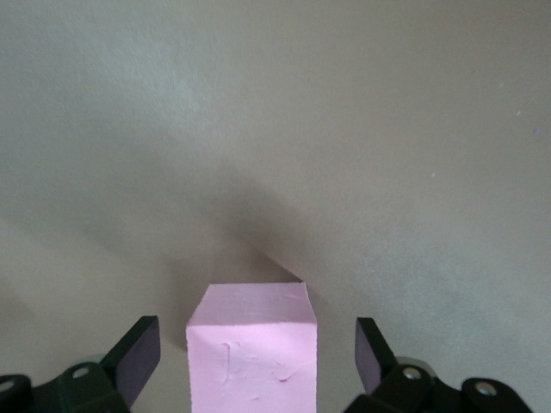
From the wrist camera view, how far is the pink block from the fingertips in metres?

0.010

